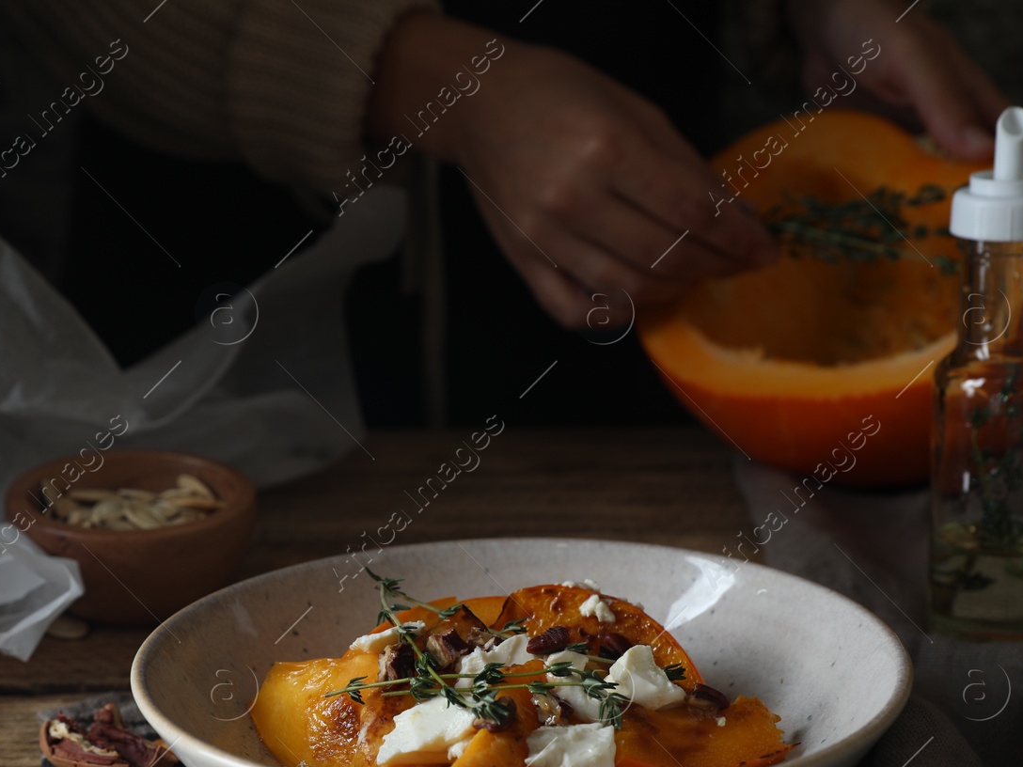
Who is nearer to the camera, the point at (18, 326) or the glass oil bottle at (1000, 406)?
glass oil bottle at (1000, 406)
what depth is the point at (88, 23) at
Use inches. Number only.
34.8
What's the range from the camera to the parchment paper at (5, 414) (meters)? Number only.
0.806
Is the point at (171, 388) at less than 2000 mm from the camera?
Yes.
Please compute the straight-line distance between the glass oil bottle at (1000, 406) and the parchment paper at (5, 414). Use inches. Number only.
15.1
